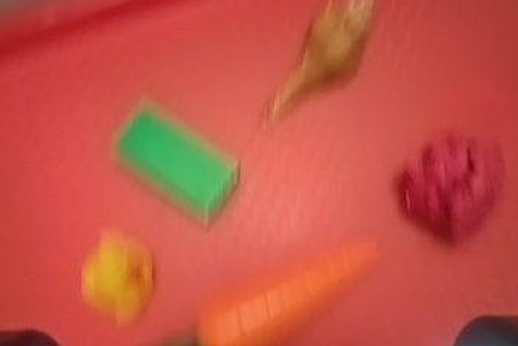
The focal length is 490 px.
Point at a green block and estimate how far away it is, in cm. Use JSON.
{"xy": [180, 164], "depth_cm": 25.5}
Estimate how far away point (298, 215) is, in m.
0.259
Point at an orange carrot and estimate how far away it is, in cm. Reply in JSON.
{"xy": [247, 321], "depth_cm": 23.8}
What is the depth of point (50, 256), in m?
0.257
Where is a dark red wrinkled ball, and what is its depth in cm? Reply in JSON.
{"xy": [450, 188], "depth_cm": 24.1}
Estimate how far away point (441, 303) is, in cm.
25.2
